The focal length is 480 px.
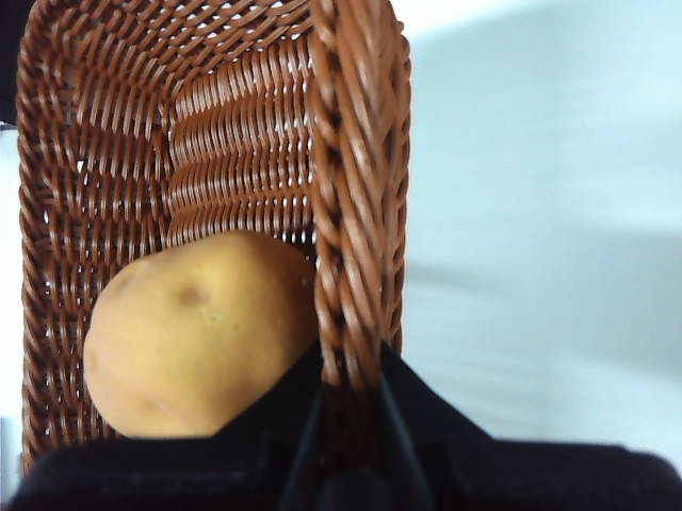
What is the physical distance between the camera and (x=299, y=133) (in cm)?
19.5

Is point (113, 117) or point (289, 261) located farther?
point (113, 117)

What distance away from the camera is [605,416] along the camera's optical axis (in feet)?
0.799

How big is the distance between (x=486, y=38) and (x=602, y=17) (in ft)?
0.235

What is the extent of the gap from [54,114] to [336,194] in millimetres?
178

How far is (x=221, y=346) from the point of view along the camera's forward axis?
127 mm

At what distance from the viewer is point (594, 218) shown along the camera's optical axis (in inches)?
10.48

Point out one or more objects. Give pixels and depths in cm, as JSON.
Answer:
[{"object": "tan potato", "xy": [197, 335], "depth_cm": 12.7}, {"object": "brown wicker basket", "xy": [352, 160], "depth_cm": 10.4}]

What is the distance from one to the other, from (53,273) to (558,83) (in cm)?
29.2

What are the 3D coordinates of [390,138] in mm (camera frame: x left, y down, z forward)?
(-10, -28, 115)

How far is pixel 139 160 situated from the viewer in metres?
0.239

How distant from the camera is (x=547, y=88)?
0.297m

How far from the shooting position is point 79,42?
0.217 metres

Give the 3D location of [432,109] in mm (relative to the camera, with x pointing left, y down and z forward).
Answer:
(-59, -103, 342)

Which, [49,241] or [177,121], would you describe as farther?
[177,121]

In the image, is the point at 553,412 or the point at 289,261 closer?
the point at 289,261

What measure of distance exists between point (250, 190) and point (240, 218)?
0.043ft

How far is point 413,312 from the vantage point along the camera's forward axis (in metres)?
0.317
